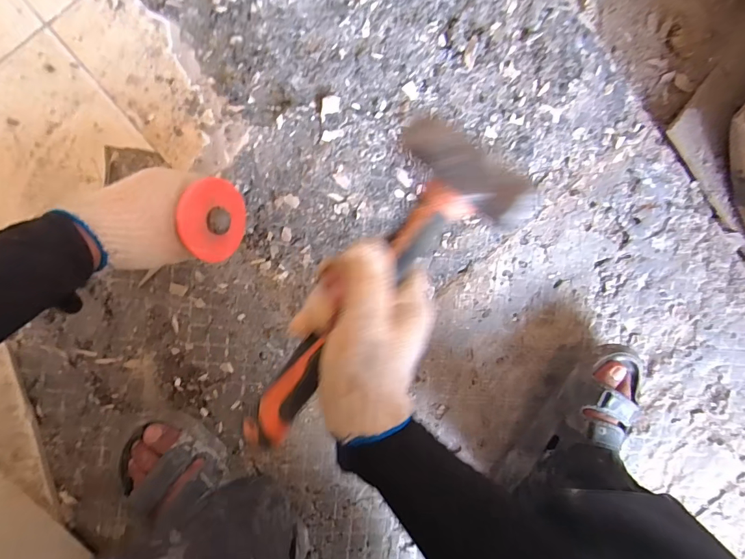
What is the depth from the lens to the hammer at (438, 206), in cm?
28.1
